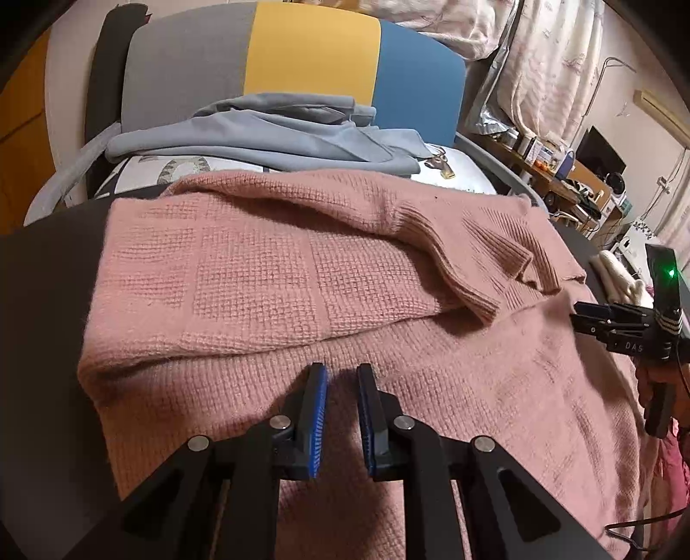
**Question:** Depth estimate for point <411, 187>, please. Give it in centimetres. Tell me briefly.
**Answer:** It's 18.7 cm away.

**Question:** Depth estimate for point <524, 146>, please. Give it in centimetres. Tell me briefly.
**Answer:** It's 90.5 cm away.

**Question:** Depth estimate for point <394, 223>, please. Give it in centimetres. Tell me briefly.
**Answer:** It's 15.7 cm away.

